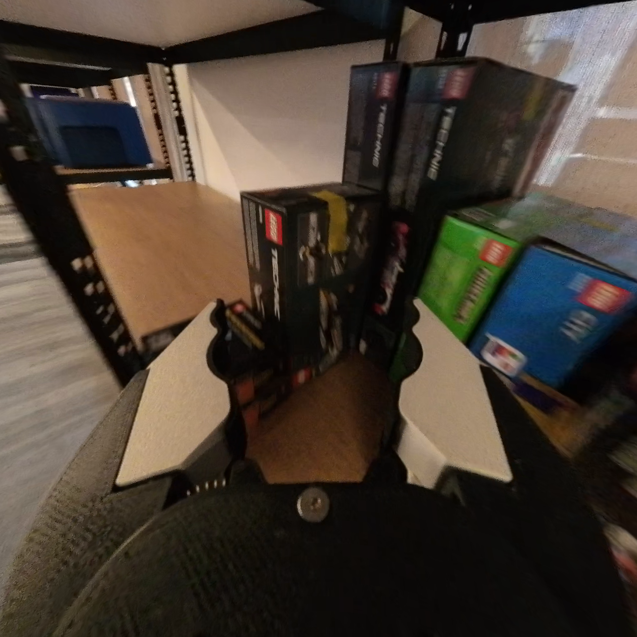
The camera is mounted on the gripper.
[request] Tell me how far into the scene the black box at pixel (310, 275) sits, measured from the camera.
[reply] 308 mm.
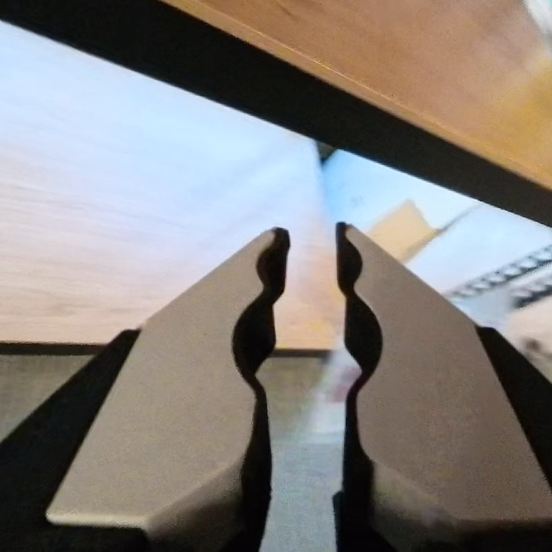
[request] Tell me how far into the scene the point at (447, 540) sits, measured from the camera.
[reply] 61 mm.
